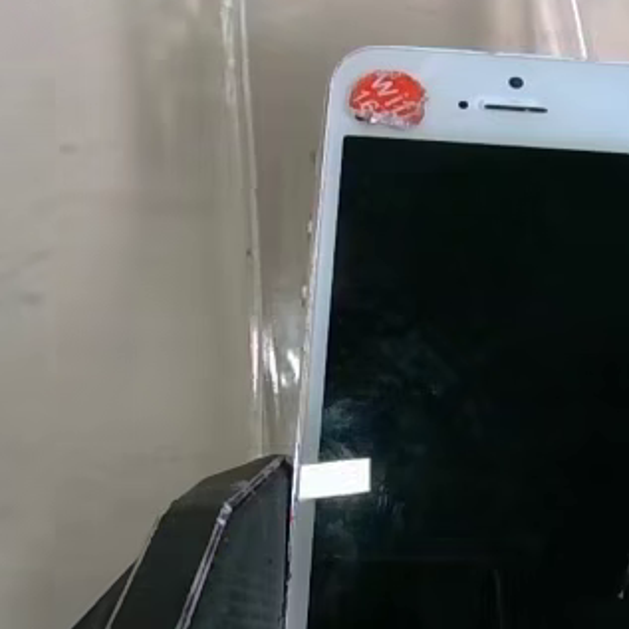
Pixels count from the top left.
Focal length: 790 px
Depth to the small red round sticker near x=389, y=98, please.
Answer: ~4.5 inches
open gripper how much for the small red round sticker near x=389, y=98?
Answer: ~0.4 inches
